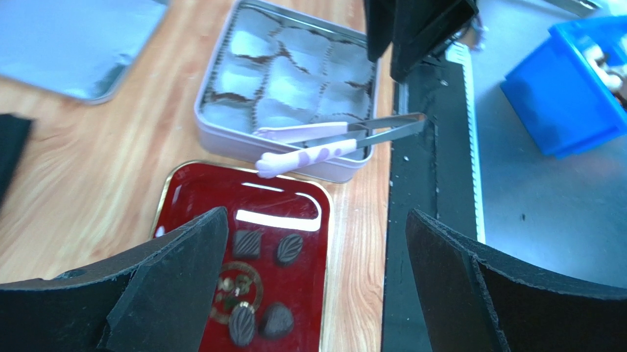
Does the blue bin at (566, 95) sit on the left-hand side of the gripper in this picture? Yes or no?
No
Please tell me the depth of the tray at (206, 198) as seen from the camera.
32.3 centimetres
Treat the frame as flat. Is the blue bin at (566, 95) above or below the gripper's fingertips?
Above
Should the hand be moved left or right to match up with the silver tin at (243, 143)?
Left
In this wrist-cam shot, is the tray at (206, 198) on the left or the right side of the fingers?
Left
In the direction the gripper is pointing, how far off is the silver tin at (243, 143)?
14.6 centimetres
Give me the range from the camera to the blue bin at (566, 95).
41.3 centimetres
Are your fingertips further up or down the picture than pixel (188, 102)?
Down
